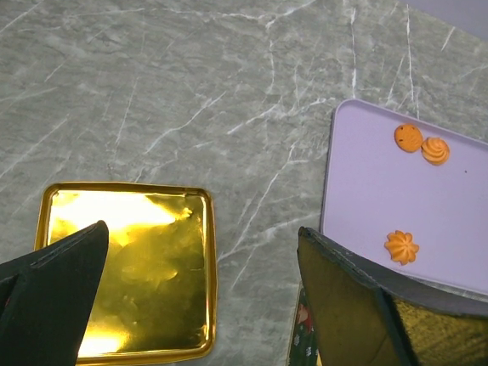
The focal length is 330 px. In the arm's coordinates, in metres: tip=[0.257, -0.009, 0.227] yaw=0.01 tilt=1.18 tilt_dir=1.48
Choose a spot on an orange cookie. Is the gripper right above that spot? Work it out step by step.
Orange cookie: pixel (407, 135)
Spot straight below the gripper: (159, 265)
Offset right in the image ≈ 0.331 m
Offset up in the image ≈ 0.186 m
Image right, in the arm's axes = (cos(yaw), sin(yaw)) = (cos(0.01), sin(0.01)) = (1.000, 0.010)
Image up, in the arm's axes = (-sin(yaw), cos(yaw)) = (-0.010, 1.000)
Move = offset right × image right + offset up × image up = 0.331 × (1.000, 0.010) + 0.186 × (-0.010, 1.000) = (0.329, 0.189) m
Goal = tip + move = (0.257, -0.009) + (0.329, 0.189) = (0.586, 0.180) m
Length of the move = √(0.329² + 0.189²) = 0.379 m
Lined up (within 0.02 m)? 0.379 ≥ 0.02, so no
